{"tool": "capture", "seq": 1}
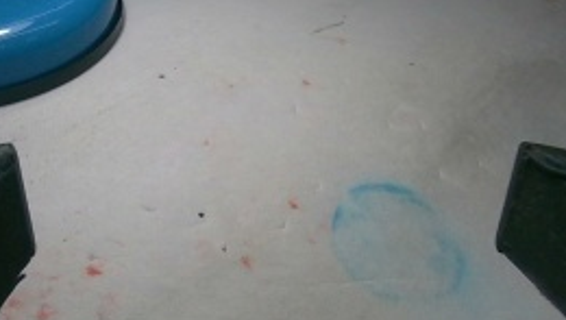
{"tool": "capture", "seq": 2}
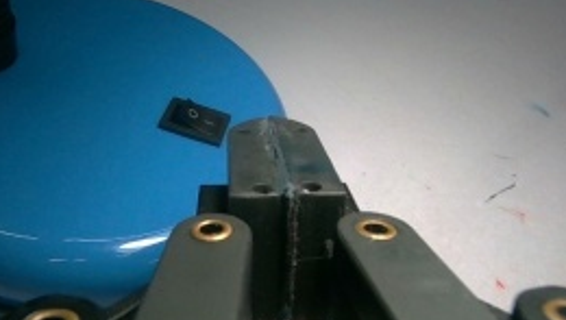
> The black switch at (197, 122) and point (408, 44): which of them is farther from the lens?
Point (408, 44)
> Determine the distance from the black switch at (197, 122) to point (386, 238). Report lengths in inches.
About 3.8 inches
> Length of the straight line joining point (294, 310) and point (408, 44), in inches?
About 9.3 inches
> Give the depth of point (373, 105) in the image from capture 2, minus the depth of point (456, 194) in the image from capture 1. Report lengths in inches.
2.1 inches
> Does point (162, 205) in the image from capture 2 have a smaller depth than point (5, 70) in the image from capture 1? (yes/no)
Yes
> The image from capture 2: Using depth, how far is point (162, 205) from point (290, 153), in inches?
About 2.2 inches
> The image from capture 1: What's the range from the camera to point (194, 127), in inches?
About 7.3 inches
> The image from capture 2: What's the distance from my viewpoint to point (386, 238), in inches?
About 2.9 inches
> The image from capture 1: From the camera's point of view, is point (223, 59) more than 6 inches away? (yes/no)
Yes
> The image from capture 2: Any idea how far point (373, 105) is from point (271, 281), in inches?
About 6.6 inches
